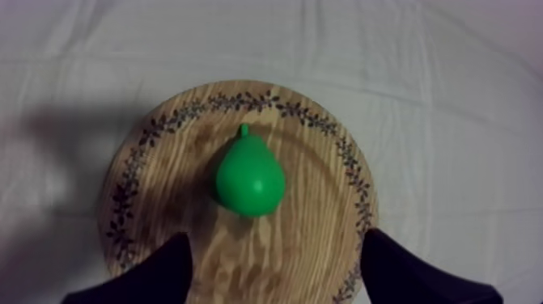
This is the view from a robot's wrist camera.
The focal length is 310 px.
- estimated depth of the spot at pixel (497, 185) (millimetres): 515
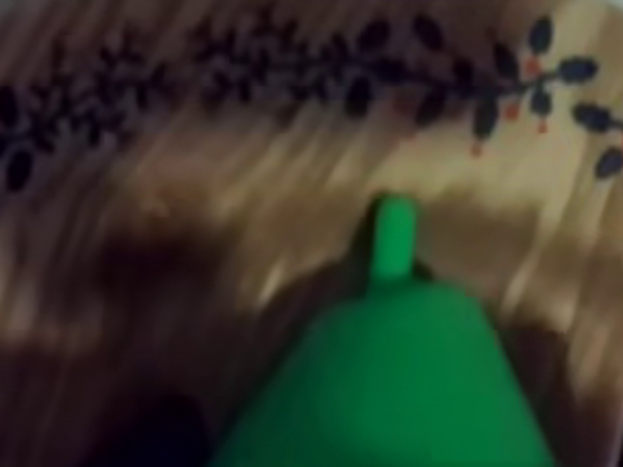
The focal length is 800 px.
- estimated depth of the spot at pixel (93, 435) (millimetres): 153
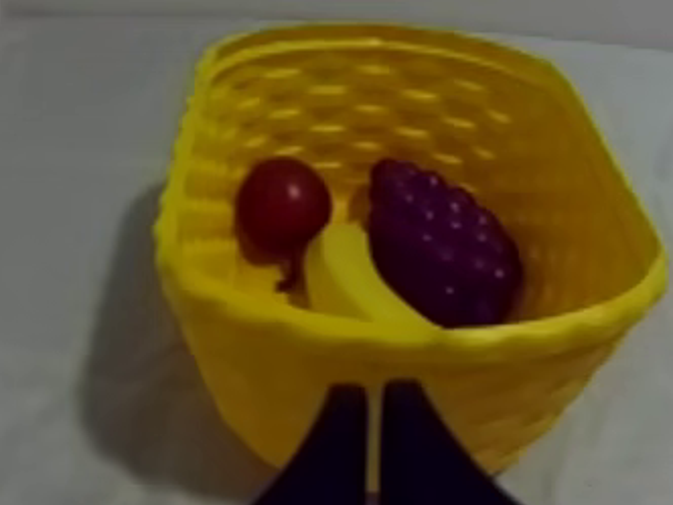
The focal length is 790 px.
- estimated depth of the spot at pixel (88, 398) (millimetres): 363
